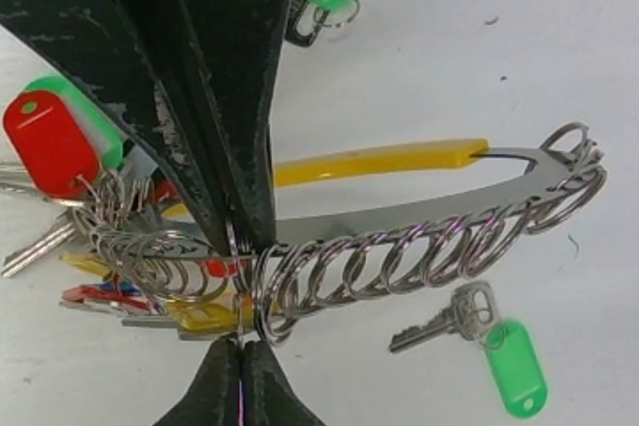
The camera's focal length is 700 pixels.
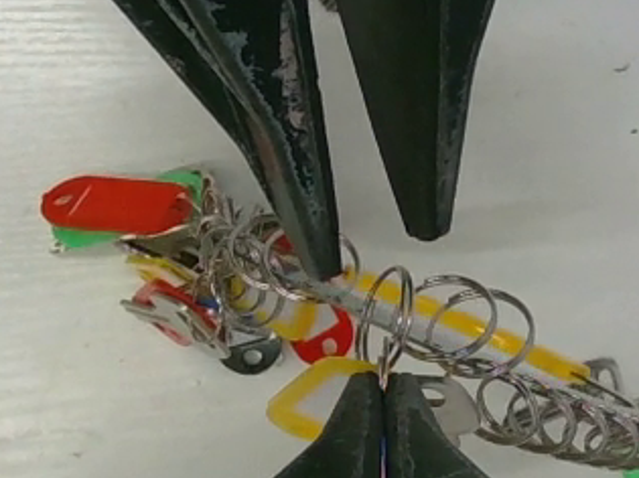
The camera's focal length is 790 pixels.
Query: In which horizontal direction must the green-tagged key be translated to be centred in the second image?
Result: right
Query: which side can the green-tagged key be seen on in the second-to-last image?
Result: right
